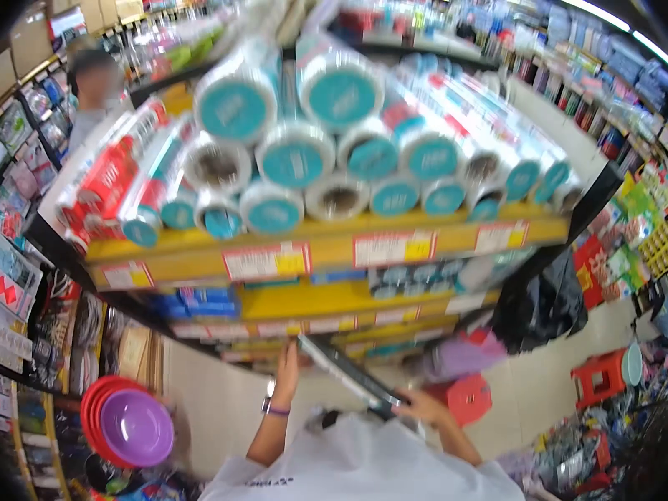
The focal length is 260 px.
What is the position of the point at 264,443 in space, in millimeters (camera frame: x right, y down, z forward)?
(-139, 385, 390)

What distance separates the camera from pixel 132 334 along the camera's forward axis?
124.8 centimetres

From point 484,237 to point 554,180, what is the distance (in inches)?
4.85

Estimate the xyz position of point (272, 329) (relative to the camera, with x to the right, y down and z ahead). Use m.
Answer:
(-0.119, 0.152, 0.470)

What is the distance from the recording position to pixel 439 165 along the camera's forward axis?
0.20m

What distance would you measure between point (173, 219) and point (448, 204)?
300 mm

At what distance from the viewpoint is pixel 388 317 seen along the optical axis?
0.48 m

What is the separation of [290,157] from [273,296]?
34.6 centimetres

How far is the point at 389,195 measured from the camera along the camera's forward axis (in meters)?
0.24

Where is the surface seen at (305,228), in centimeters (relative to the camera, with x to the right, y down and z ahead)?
(-2.7, -2.2, 24.9)

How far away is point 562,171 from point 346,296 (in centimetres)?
41.8

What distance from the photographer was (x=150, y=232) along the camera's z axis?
0.23m

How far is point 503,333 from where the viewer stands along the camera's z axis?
0.49m

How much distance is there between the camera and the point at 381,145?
18.9cm

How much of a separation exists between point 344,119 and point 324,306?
36.0 cm

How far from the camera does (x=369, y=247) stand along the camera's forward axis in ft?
0.86

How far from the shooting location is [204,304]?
42.0 centimetres
